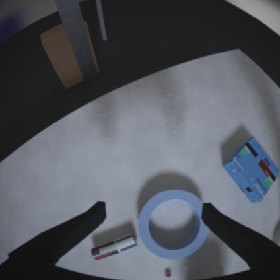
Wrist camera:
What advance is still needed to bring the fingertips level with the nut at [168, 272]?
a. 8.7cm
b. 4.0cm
b. 4.0cm

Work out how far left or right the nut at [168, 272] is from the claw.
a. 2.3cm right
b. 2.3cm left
a. 2.3cm right

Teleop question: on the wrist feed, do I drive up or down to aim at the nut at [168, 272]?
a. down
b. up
a. down

